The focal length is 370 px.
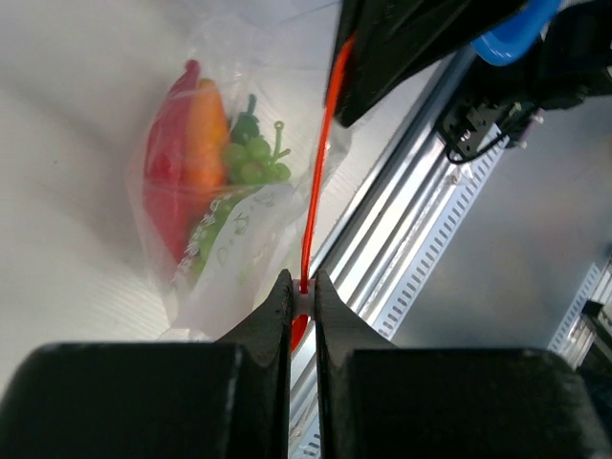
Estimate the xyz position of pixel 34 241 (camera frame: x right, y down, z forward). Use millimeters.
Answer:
(-208, 7, 281)

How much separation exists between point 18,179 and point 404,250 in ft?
1.234

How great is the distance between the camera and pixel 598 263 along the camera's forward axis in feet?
2.184

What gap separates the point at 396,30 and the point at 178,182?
21.2cm

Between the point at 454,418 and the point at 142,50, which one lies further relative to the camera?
the point at 142,50

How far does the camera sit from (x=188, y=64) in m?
0.307

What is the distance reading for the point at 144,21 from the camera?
28.8 cm

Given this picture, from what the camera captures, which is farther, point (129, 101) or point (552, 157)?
point (552, 157)

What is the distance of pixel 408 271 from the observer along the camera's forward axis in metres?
0.458

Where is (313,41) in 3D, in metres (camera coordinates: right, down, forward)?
(0.004, -0.182, 0.353)

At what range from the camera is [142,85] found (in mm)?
296

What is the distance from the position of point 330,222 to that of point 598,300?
0.608 meters

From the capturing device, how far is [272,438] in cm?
6.7

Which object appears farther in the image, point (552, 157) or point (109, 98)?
point (552, 157)

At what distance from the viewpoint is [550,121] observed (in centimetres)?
53.5

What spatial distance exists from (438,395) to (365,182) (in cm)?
38.6

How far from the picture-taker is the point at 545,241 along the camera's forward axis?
0.579 meters

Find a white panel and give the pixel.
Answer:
(240, 230)
